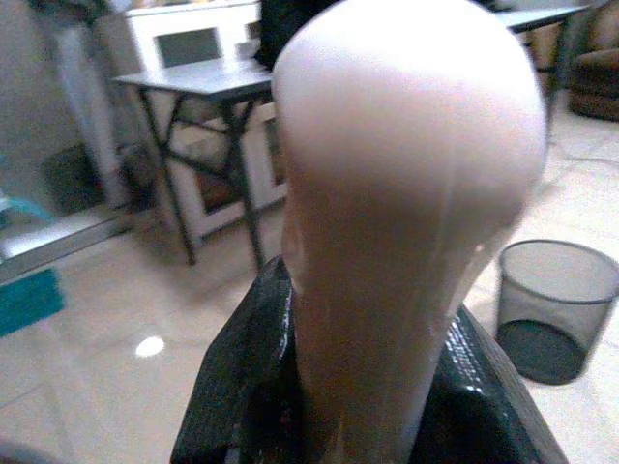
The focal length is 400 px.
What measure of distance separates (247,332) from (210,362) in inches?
0.39

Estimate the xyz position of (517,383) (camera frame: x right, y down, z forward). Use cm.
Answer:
(3.3, 2.4, 6.2)

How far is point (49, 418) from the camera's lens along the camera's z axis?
0.904 m

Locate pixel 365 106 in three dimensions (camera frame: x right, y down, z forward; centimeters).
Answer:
(0.8, -1.8, 5.5)

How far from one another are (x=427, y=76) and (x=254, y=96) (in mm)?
769

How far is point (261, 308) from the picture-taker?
6.4cm

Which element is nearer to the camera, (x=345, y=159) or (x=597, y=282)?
(x=345, y=159)

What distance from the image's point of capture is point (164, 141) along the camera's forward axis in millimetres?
1157

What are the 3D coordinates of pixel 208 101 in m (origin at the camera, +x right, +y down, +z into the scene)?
(-0.190, -0.244, 0.727)

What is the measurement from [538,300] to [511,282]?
0.061m

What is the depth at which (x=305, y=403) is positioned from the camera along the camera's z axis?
0.198 feet

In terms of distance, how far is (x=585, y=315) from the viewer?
0.780 meters

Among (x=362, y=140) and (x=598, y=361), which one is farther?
(x=598, y=361)

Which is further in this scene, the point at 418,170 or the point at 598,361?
the point at 598,361

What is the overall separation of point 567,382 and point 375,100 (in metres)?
1.014

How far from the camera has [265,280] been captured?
0.250 ft

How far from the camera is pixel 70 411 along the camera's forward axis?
2.994ft

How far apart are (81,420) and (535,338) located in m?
1.024

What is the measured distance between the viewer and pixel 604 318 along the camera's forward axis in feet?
2.597

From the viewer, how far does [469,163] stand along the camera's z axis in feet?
0.181

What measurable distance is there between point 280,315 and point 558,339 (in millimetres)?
924
